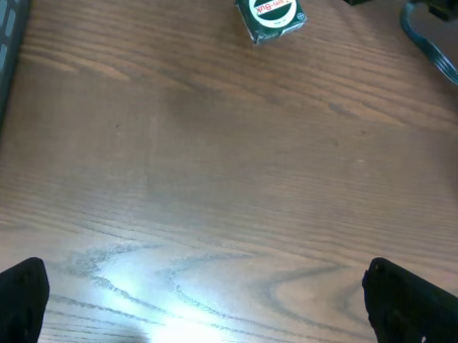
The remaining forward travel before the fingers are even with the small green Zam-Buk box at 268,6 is 34.7 centimetres.
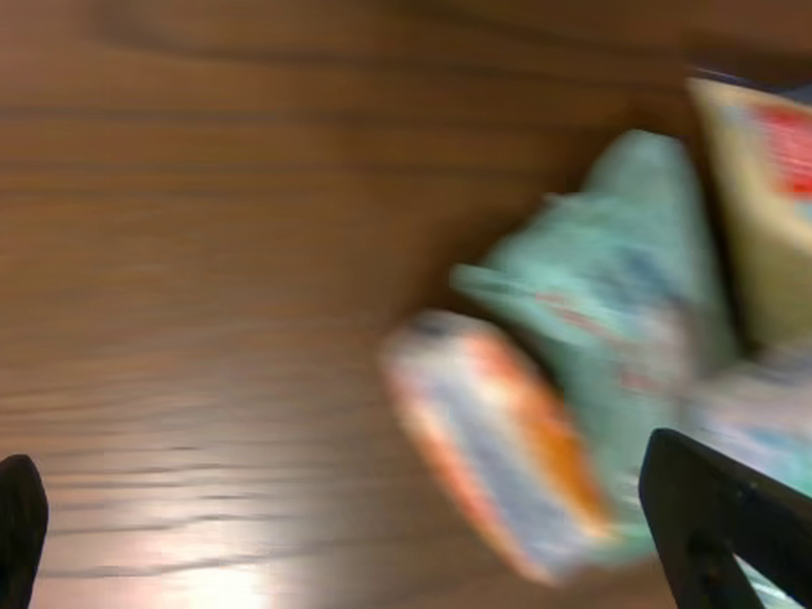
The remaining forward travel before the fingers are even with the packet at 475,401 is 6.6 centimetres.
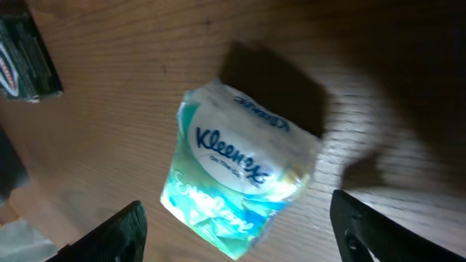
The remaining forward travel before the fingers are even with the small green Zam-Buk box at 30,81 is 10.7 centimetres.
